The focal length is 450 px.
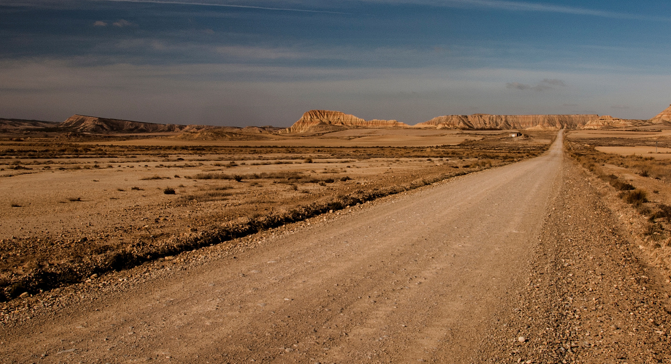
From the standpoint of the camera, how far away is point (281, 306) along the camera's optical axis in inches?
255

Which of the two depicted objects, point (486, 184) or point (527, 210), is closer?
point (527, 210)

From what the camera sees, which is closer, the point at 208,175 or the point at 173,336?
the point at 173,336

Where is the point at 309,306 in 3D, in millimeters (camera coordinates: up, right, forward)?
(-1754, -348, 6506)

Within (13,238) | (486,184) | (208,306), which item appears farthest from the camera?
(486,184)

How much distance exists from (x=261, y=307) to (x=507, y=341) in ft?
10.7

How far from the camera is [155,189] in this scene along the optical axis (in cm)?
2321

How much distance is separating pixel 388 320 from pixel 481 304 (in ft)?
5.24

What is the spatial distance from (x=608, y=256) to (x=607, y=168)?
3284 cm

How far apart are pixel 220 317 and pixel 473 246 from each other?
6.19 meters

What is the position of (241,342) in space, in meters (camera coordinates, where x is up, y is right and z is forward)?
(-1.85, -1.07, 5.37)

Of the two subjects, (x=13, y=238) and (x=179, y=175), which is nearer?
(x=13, y=238)

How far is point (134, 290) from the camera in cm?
739

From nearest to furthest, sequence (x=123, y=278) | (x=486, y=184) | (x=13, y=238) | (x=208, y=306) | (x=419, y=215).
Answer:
1. (x=208, y=306)
2. (x=123, y=278)
3. (x=13, y=238)
4. (x=419, y=215)
5. (x=486, y=184)

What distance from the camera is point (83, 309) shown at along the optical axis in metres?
6.62

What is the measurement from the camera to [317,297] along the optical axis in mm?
6871

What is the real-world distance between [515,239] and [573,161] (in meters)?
43.3

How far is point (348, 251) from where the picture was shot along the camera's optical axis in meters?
9.65

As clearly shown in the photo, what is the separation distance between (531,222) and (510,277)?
6.05 meters

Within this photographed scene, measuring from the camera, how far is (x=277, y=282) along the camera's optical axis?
7.63 metres

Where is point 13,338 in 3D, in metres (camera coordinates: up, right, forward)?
(-1.84, -3.78, 5.68)

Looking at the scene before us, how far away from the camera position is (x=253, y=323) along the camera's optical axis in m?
5.91

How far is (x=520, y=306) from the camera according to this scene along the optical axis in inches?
259
